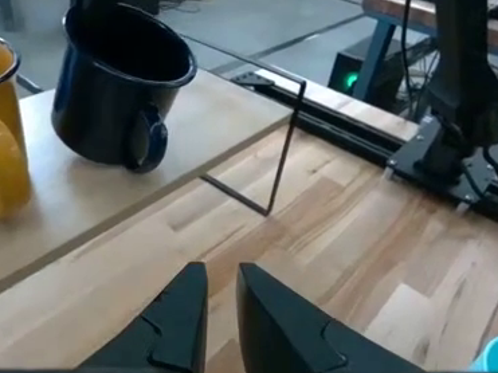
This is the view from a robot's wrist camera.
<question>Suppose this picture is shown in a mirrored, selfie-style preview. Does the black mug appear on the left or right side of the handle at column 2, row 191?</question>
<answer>left</answer>
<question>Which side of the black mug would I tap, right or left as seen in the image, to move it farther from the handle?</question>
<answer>left</answer>
